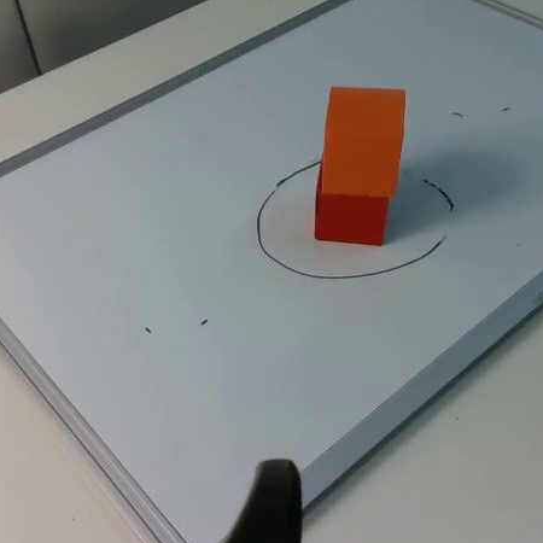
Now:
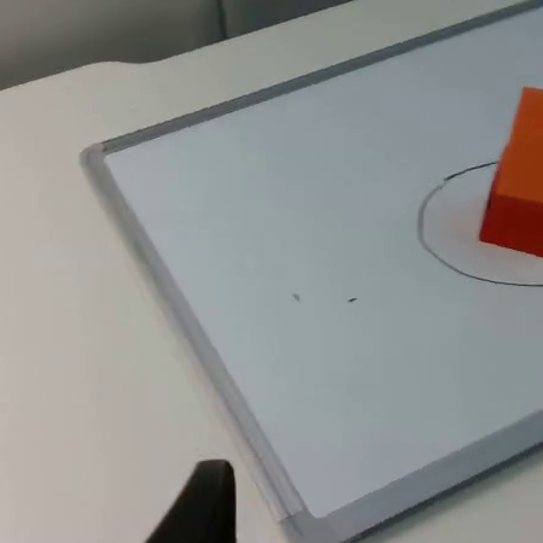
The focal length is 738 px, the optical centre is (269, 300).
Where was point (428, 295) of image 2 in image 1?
[277, 302]
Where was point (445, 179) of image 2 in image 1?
[277, 184]
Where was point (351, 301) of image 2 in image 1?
[203, 323]
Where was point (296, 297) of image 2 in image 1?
[147, 330]
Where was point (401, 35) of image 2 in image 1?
[213, 48]
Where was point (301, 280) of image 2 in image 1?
[149, 311]
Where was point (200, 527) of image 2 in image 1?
on the gripper
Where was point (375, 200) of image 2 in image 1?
[212, 217]
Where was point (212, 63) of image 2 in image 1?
[27, 101]
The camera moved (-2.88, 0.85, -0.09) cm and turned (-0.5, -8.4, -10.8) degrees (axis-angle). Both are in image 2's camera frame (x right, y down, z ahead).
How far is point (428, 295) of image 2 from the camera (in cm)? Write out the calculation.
Same point in image 1: (277, 302)
Lens distortion: small
Corrected for the turn = (277, 302) rotated by (0.5, 8.4, 10.8) degrees = (386, 307)
Parallax in x = 386 − 428 = -42 px
Pixels from centre = 386 − 269 = 117 px
Depth = (focal length × move right − pixels from centre × move ahead) ÷ parallax = (738 × (-2.88) − 117 × (-0.09)) ÷ (-42) = (-2125.44 − (-10.53)) ÷ (-42) = -2114.91 ÷ (-42) = 50.4 cm
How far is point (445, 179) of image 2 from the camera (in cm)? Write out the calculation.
Same point in image 1: (277, 184)
Lens distortion: small
Corrected for the turn = (277, 184) rotated by (0.5, 8.4, 10.8) degrees = (408, 190)
Parallax in x = 408 − 445 = -37 px
Pixels from centre = 408 − 269 = 139 px
Depth = (focal length × move right − pixels from centre × move ahead) ÷ parallax = (738 × (-2.88) − 139 × (-0.09)) ÷ (-37) = (-2125.44 − (-12.51)) ÷ (-37) = -2112.93 ÷ (-37) = 57.1 cm
